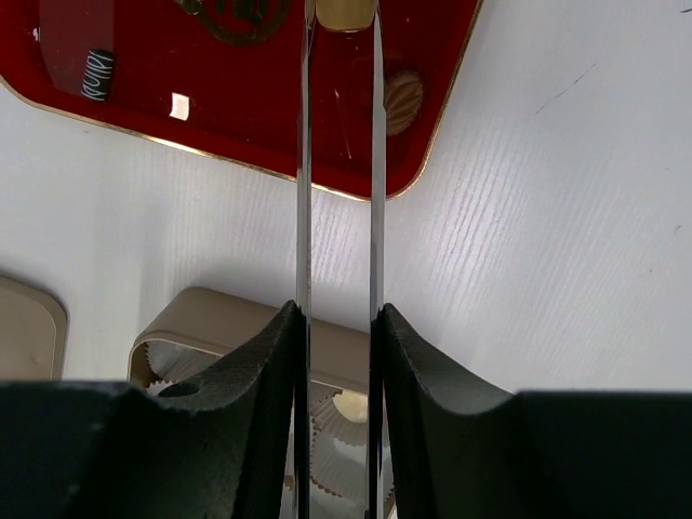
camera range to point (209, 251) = 11 inches
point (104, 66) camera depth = 9 inches
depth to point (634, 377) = 11 inches
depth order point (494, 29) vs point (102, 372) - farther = point (102, 372)
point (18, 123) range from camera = 10 inches
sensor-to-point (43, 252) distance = 11 inches
